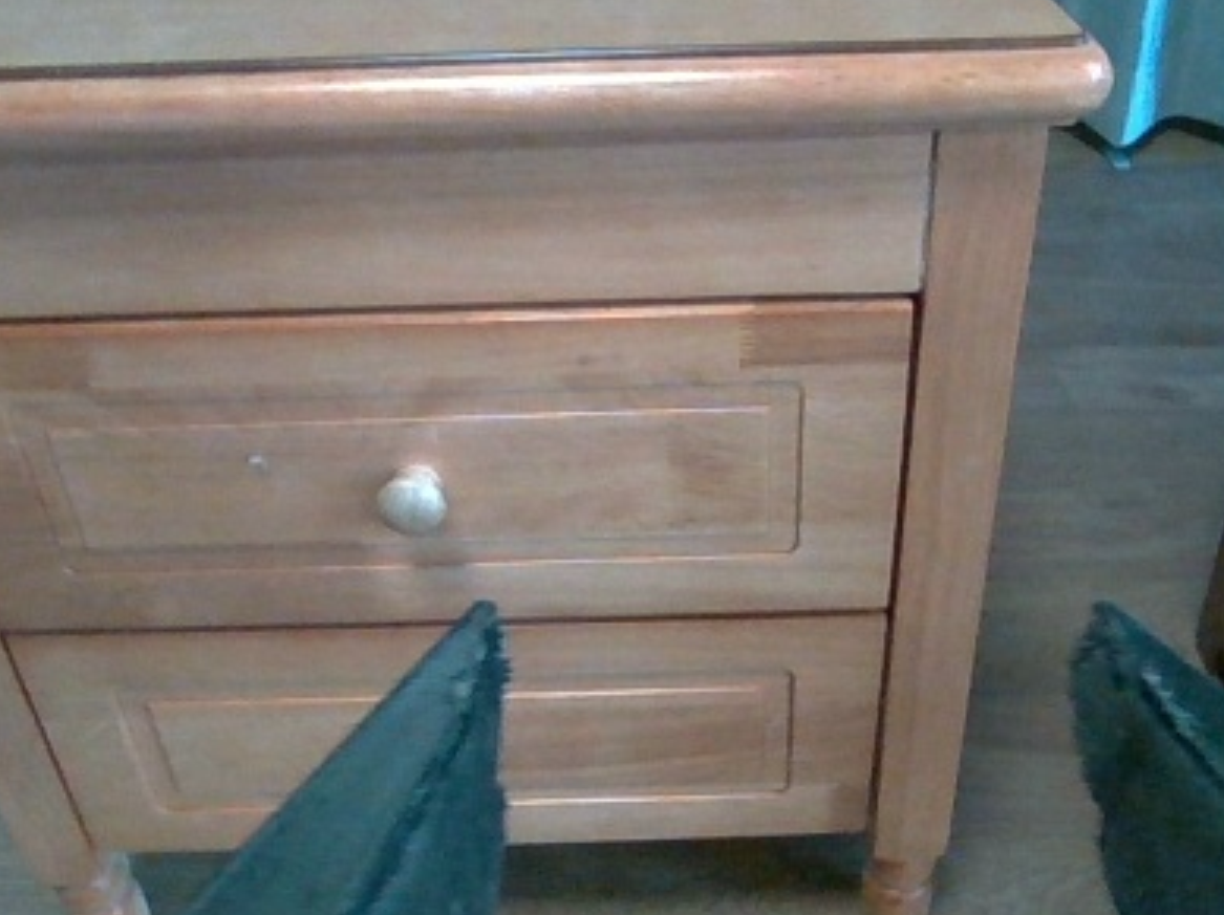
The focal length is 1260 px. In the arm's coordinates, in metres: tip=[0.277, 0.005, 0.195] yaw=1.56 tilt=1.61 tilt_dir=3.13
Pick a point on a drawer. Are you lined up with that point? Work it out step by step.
Drawer: pixel (605, 479)
Going straight down, the gripper lands: below the image
Gap right in the image: about -0.042 m
Gap up in the image: about 0.324 m
Image right, in the arm's axes = (cos(yaw), sin(yaw)) = (cos(1.56), sin(1.56)) = (0.011, 1.000)
Image up, in the arm's axes = (-sin(yaw), cos(yaw)) = (-1.000, 0.011)
Move = gap right * image right + gap up * image up = -0.042 * (0.011, 1.000) + 0.324 * (-1.000, 0.011) = (-0.324, -0.038) m
Target = tip + move = (0.277, 0.005) + (-0.324, -0.038) = (-0.047, -0.033) m
Length of the move = sqrt((-0.324)^2 + (-0.038)^2) = 0.326 m
Lined up (within 0.02 m)? 0.326 >= 0.02, so no
